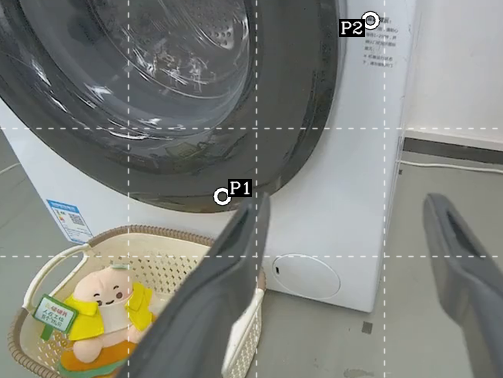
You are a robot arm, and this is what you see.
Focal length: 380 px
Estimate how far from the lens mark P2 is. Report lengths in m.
0.323
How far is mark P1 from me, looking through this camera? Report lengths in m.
0.488
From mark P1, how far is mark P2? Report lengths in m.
0.269
